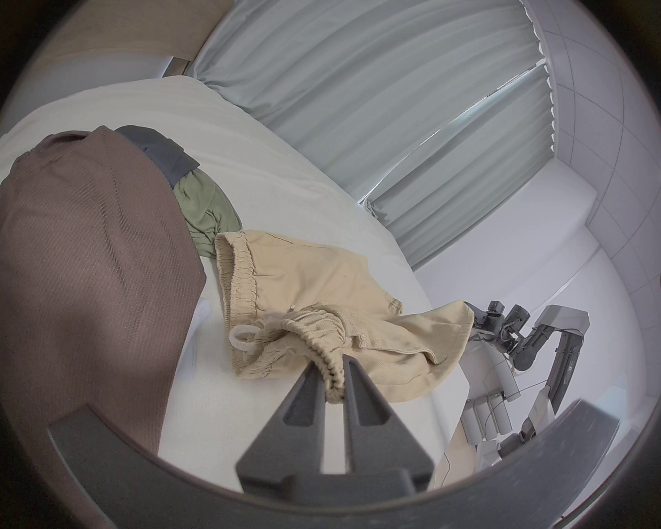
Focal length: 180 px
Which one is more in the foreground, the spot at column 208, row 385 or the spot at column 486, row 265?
The spot at column 208, row 385.

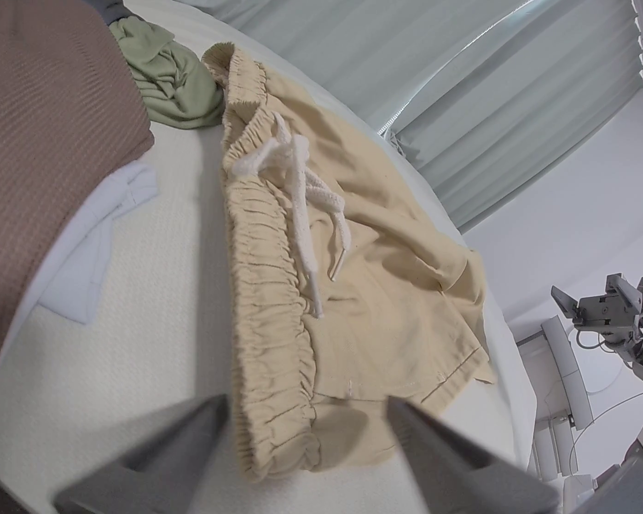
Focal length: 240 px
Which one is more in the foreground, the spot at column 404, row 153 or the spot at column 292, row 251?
The spot at column 292, row 251.

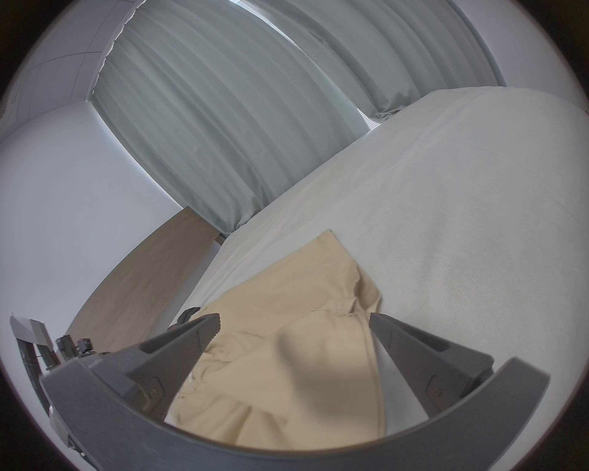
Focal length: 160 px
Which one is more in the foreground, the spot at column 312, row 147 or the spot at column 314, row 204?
The spot at column 314, row 204.

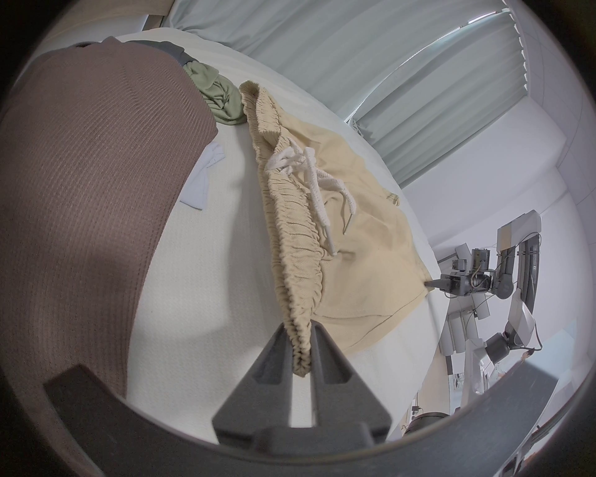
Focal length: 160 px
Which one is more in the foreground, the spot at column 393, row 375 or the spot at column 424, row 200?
The spot at column 393, row 375.

